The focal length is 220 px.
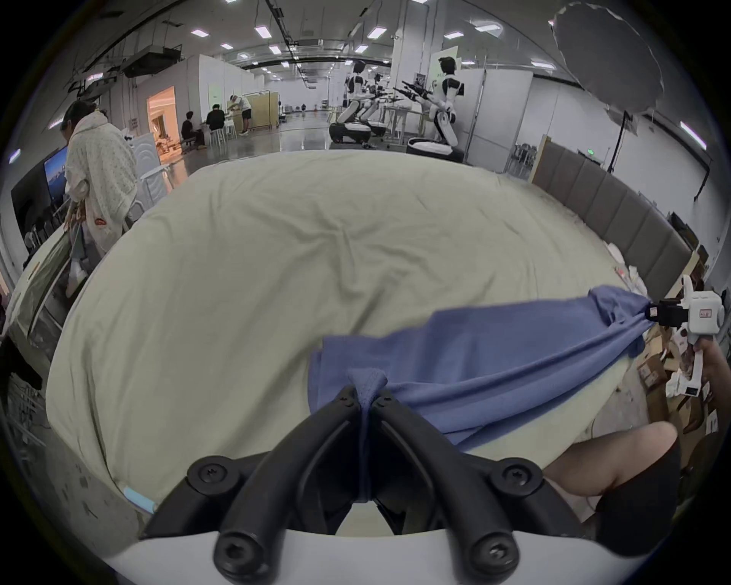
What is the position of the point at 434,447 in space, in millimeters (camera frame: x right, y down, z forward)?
(25, 56, 63)

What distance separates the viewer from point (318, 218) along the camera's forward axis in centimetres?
37.0

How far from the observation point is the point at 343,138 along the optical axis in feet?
10.156

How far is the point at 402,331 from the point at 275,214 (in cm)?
32.7

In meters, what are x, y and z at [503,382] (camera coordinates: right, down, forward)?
(0.129, 0.083, 0.165)

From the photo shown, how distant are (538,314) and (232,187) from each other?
0.747 metres

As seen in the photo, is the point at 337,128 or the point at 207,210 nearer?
the point at 207,210

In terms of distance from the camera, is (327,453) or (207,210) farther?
(207,210)

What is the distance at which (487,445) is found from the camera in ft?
0.446

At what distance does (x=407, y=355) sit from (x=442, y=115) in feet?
9.582

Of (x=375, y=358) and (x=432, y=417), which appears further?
(x=375, y=358)

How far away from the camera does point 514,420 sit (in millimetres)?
149

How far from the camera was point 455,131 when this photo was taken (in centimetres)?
294.2

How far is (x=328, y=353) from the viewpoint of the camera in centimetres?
19.4

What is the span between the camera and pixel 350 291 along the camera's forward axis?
0.254m

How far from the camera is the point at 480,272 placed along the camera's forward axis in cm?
30.4

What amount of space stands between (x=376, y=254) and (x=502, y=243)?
0.279m

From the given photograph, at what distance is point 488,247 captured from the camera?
36.1 centimetres

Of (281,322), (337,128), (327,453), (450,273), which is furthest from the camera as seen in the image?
(337,128)

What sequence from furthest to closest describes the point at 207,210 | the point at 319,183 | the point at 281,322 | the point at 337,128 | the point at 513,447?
the point at 337,128, the point at 319,183, the point at 207,210, the point at 281,322, the point at 513,447

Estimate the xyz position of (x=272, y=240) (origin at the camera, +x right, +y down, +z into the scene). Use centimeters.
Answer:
(-14.9, -8.5, 31.7)

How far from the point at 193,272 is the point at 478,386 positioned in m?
0.386

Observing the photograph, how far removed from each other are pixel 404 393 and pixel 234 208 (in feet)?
1.562
